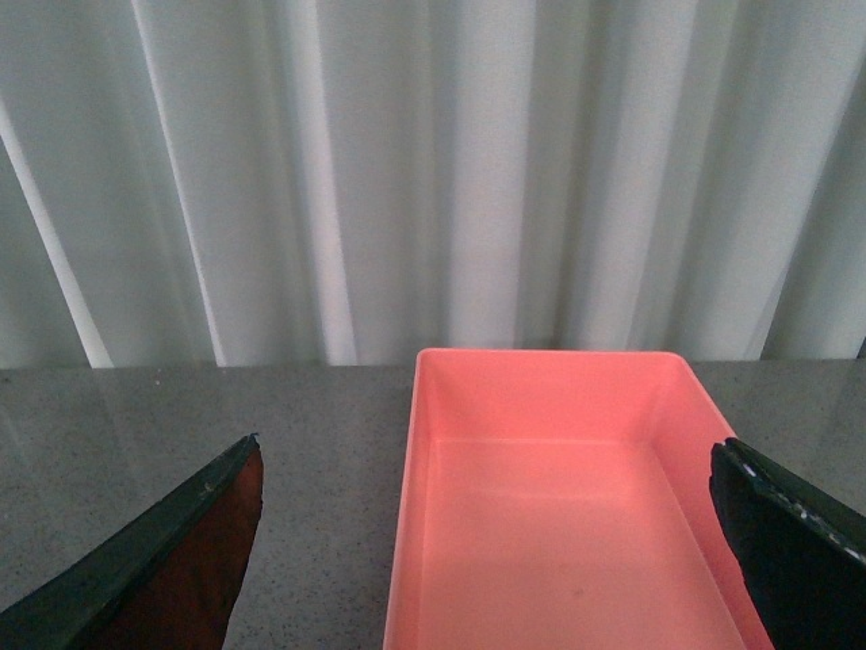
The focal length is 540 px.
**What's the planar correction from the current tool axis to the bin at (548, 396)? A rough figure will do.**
0.10 metres right and 0.25 metres down

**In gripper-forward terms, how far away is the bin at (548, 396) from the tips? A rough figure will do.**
0.35 metres

